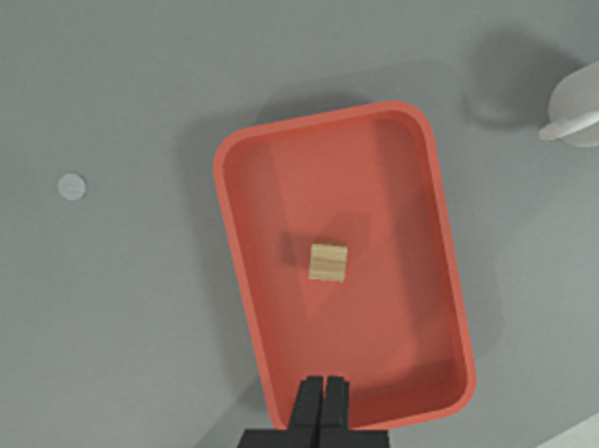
What's the distance to the cube located at (327, 259) from the camera position?
Options: 0.360 m | 1.569 m | 0.752 m
=> 0.360 m
What is the depth value of the spot at (485, 377)?
Options: 0.557 m | 0.388 m | 0.800 m
=> 0.388 m
How far from the spot at (289, 404) is the spot at (520, 72)?
Options: 0.812 m | 0.391 m
=> 0.391 m
Can you tell how far the tray located at (384, 265) is from the camera?
Options: 0.200 m | 1.433 m | 0.744 m | 0.386 m
=> 0.386 m
